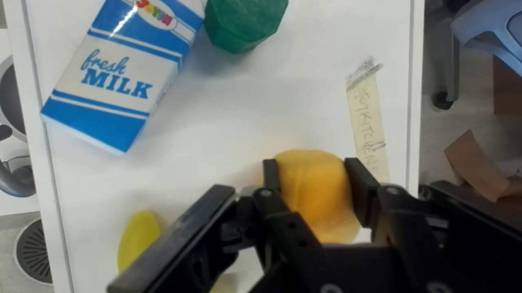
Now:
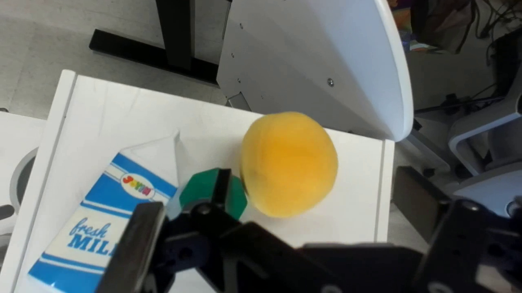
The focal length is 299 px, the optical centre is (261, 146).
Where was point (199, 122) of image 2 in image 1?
out of view
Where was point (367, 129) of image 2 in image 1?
out of view
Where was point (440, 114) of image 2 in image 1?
out of view
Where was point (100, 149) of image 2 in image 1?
out of view
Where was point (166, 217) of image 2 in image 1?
on the gripper
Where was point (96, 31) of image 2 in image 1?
out of view
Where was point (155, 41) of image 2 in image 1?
out of view
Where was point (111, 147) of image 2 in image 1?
out of view
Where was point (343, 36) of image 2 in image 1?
out of view
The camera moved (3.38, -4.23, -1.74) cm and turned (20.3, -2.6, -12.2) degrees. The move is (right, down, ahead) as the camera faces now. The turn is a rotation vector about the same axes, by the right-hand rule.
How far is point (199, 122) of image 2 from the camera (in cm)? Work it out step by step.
Match in image 1: out of view, so can't triangulate
Depth by eye ~ 22.9 cm
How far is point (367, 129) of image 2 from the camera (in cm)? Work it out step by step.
Match in image 1: out of view, so can't triangulate
Depth by eye ~ 29.0 cm
